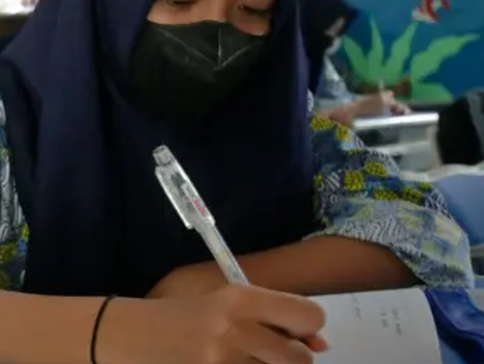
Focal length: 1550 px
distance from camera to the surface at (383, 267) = 1.120m
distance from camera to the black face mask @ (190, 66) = 1.110m
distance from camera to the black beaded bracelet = 0.927m
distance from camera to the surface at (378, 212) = 1.151m
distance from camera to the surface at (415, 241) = 1.121m
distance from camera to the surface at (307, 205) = 1.189m
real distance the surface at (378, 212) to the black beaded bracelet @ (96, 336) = 0.321m
